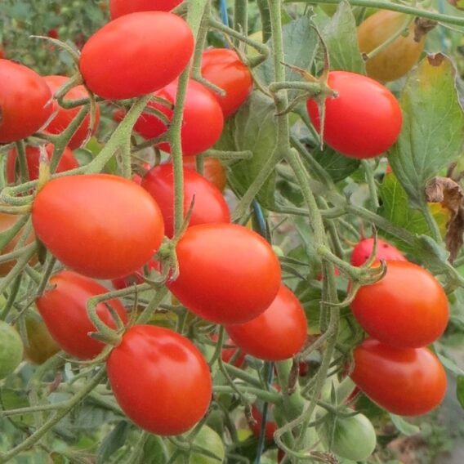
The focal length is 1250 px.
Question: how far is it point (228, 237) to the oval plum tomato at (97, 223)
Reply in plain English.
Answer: I'd say 56mm.

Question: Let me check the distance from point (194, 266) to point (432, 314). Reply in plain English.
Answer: Around 114mm.

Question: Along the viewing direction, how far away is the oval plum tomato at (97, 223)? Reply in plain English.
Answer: The camera is 373mm from the oval plum tomato at (97, 223).

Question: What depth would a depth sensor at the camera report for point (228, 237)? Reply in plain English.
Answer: Its depth is about 412mm.

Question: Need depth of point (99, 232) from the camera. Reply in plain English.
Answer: Looks like 374mm.

